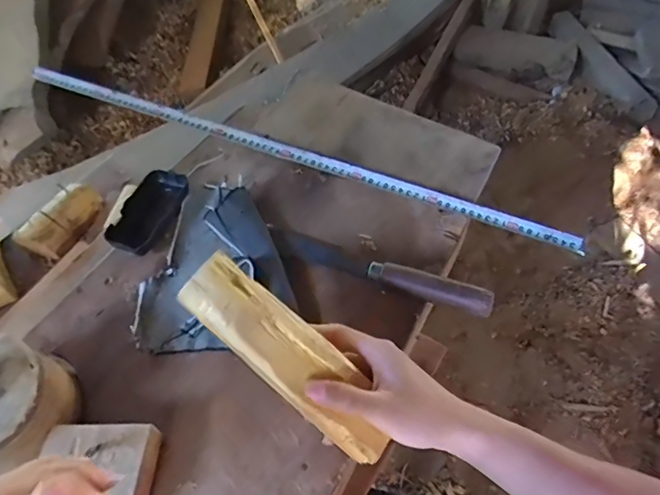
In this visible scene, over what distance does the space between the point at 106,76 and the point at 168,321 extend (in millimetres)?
1712

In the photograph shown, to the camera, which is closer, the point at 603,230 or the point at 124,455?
the point at 124,455

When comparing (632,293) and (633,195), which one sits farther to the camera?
(633,195)

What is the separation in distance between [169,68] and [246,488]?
1859mm

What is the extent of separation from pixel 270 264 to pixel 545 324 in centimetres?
96.4

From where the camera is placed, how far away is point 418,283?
1.580ft

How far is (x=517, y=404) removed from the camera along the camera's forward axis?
118.3 cm

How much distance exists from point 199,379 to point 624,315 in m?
1.221

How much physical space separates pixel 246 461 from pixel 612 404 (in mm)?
1070

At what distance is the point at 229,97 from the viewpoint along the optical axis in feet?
5.644

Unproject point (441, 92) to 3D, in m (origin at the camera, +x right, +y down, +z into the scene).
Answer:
(0.408, -0.564, 1.697)

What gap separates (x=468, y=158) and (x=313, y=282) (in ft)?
0.903

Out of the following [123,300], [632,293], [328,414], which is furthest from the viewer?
[632,293]

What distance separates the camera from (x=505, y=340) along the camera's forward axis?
1242mm

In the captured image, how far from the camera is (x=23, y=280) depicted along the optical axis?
65.2 cm

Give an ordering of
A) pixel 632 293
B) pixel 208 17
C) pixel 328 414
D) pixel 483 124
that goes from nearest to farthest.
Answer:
pixel 328 414 → pixel 632 293 → pixel 483 124 → pixel 208 17

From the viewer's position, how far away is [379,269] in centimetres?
49.8

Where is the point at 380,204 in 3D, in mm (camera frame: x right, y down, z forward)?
(61, -52, 562)

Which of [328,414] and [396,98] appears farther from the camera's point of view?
[396,98]

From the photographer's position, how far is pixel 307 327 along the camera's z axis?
392mm

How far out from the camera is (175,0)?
7.033ft

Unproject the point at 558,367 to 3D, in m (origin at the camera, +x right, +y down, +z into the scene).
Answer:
(0.591, 0.308, 1.186)

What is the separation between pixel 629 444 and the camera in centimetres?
109.0
